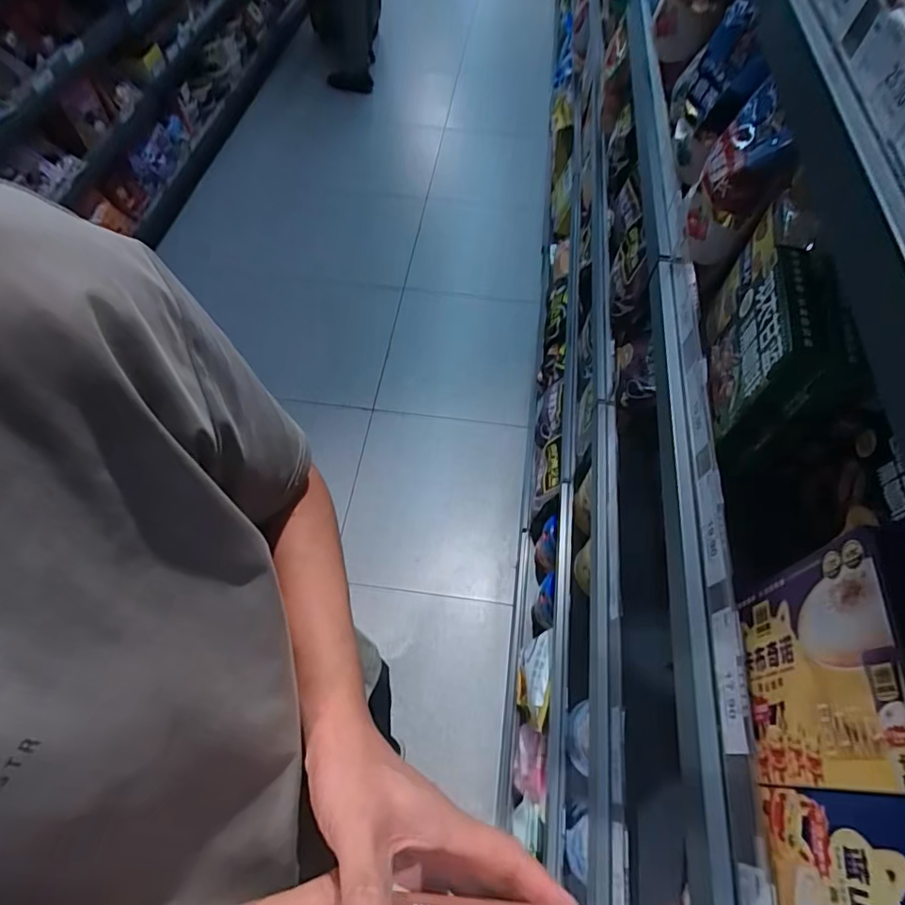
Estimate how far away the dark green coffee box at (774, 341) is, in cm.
44.8
